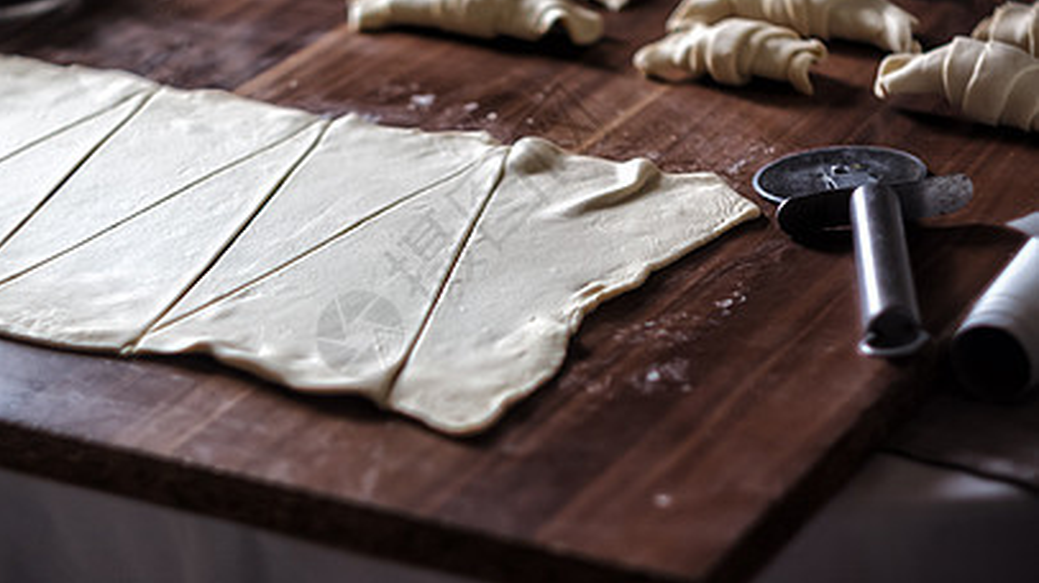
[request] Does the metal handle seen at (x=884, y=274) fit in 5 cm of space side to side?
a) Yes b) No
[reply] a
